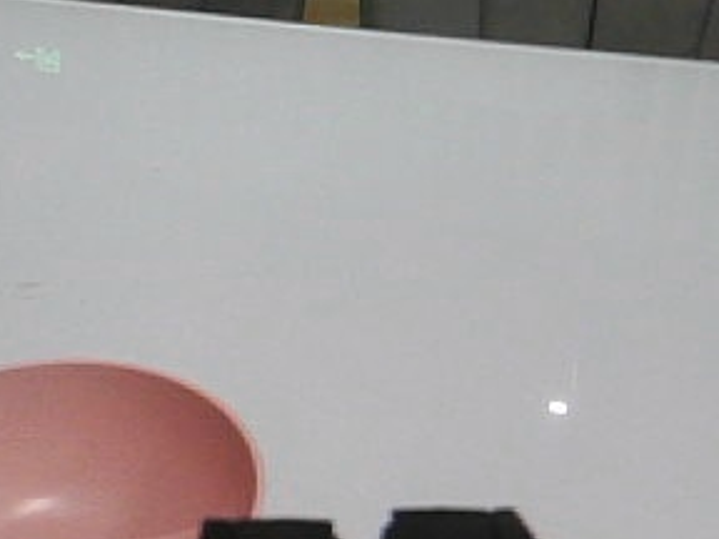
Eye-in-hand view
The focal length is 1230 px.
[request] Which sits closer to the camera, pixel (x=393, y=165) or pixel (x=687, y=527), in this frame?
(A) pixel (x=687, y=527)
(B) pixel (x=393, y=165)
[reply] A
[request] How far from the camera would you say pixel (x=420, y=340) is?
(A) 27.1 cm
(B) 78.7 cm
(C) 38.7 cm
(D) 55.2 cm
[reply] D
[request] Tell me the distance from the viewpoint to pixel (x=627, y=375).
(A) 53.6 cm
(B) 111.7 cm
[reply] A
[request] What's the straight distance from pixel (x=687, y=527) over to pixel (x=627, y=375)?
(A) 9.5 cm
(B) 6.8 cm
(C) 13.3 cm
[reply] A
